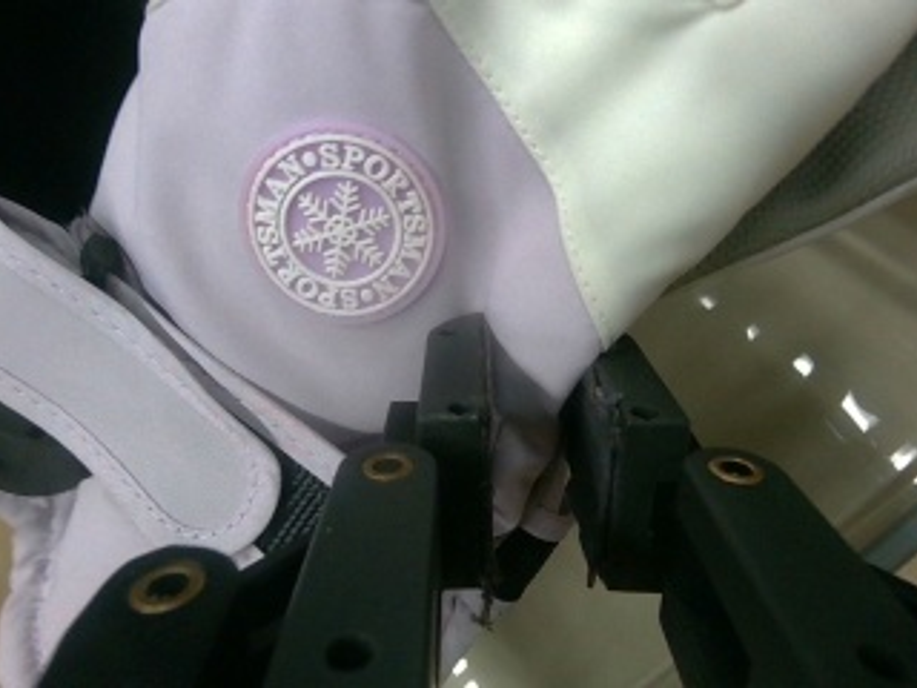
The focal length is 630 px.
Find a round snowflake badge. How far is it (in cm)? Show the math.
Location: (345, 202)
Edge pixels: (250, 223), (439, 223)
Apparent size = 439 - 250 = 189 px
True size ≈ 2.8 cm
Distance = focal length · true size / apparent size = 630 · 2.8 / 189 = 9.3 cm
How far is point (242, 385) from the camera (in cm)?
9.6
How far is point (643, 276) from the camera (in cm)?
8.7
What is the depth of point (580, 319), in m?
0.088
